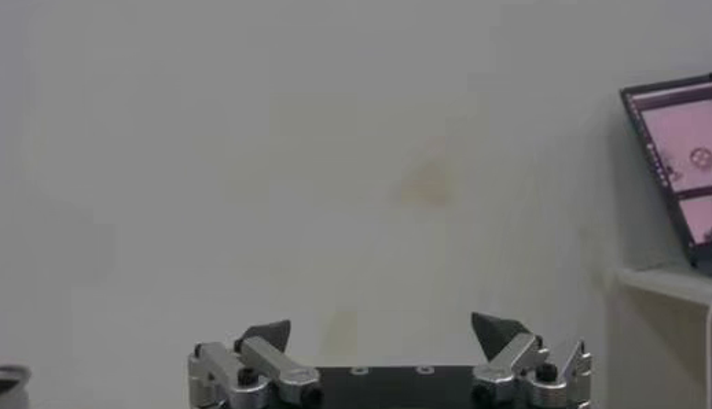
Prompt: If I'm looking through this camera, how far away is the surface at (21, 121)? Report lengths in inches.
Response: About 23.5 in from the camera.

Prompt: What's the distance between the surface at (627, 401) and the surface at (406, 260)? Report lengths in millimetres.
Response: About 380 mm, straight-line.

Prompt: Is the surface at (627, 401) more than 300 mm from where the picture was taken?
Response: yes

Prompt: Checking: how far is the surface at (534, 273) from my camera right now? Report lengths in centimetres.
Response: It's roughly 62.8 cm from the lens.

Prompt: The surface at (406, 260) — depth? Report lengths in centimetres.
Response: The surface at (406, 260) sits about 61.9 cm away.

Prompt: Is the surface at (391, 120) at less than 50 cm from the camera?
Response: no

